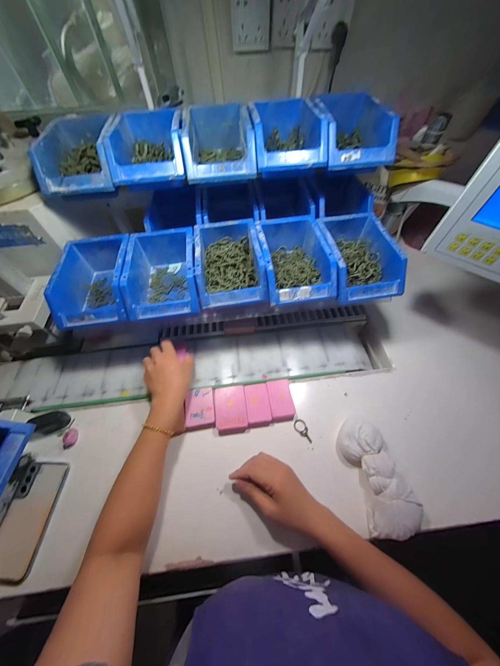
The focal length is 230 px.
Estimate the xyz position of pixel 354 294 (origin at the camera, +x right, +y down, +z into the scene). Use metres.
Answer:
(0.185, -0.068, 0.410)

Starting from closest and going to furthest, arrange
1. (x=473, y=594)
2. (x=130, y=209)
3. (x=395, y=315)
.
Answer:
(x=395, y=315)
(x=130, y=209)
(x=473, y=594)

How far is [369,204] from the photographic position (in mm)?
510

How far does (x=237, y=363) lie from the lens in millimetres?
492

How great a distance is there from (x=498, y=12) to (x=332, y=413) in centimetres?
116.9

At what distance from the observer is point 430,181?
490mm

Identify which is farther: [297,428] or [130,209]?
[130,209]

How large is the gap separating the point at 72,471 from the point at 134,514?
0.578 feet

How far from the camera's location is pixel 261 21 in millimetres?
521

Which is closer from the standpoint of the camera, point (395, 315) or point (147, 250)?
point (147, 250)

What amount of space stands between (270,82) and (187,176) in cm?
52.4

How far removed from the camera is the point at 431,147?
47.9cm

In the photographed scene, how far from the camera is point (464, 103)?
70.5 cm

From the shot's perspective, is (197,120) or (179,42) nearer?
(197,120)

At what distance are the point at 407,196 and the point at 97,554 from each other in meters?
0.845

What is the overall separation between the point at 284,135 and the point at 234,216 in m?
0.237

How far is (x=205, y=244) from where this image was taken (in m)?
0.489

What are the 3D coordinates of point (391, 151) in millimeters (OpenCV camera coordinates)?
(255, -329, 415)

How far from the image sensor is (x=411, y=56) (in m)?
0.812

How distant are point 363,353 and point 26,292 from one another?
0.732 metres

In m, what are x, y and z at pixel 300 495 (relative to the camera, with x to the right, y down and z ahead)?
(0.072, 0.234, 0.331)

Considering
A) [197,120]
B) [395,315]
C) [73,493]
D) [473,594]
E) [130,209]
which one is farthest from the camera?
[473,594]

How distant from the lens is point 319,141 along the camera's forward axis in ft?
1.326
